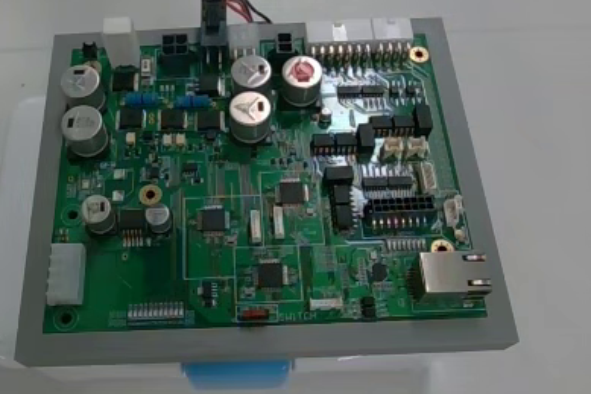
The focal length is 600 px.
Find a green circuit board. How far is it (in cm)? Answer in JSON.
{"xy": [268, 231], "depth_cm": 24.5}
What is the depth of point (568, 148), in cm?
41.9
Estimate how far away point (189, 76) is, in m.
0.278
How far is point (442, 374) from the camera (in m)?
0.354
